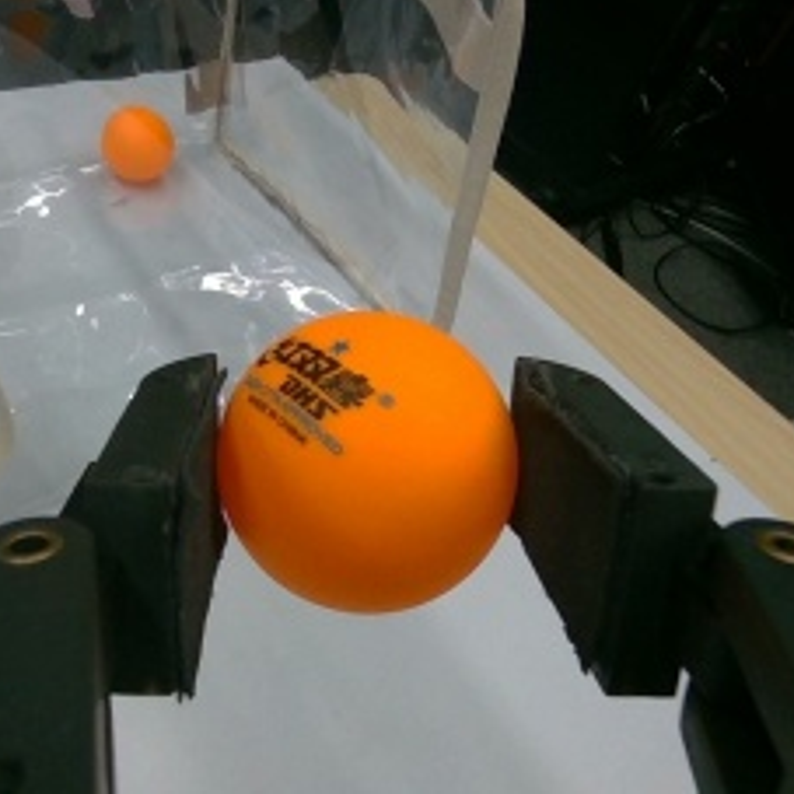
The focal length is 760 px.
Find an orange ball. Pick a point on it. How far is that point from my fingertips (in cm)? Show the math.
Where the fingertips would meet: at (363, 417), depth: about 11.2 cm
Orange ball: at (138, 145), depth: about 40.6 cm
Ahead = object depth - fingertip depth = 40.6 - 11.2 = 29.4 cm
Right of the fingertips: about -9.7 cm
Down from the fingertips: about -12.8 cm
Distance = sqrt(ahead^2 + right^2 + down^2) = sqrt(29.4^2 + (-9.7)^2 + (-12.8)^2) = 33.5 cm
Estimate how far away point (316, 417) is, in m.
0.072
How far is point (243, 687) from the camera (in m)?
0.256
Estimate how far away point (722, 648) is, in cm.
6.6
